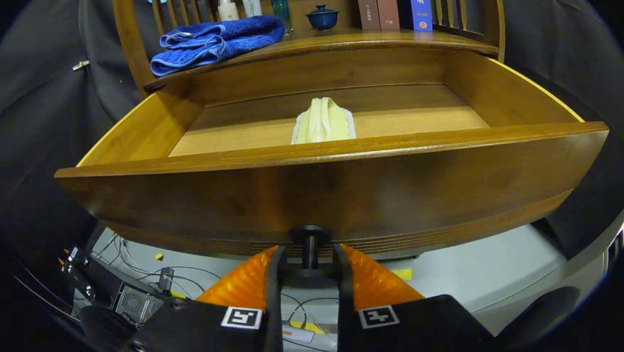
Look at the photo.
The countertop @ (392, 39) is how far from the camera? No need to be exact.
220 mm
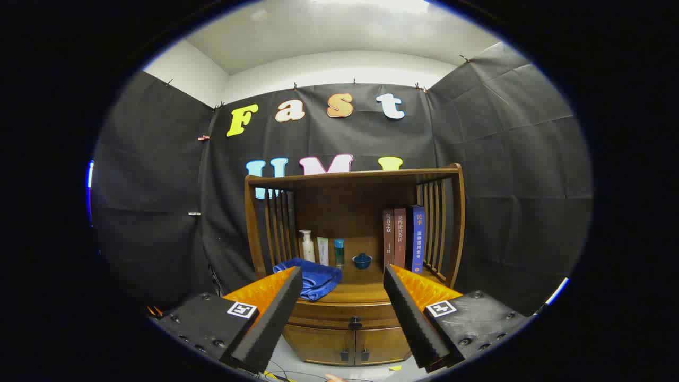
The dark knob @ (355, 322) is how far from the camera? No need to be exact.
360 mm
